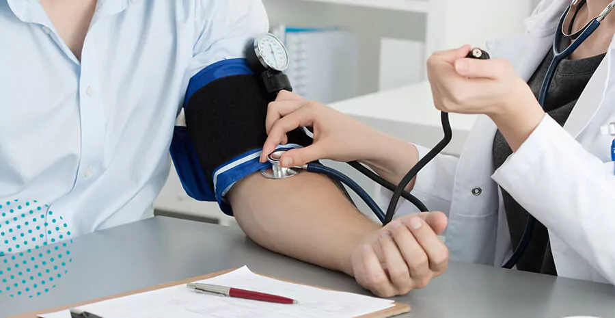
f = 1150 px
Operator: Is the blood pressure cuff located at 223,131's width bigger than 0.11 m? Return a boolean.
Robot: true
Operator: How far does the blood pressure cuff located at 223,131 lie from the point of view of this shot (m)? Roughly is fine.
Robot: 1.3
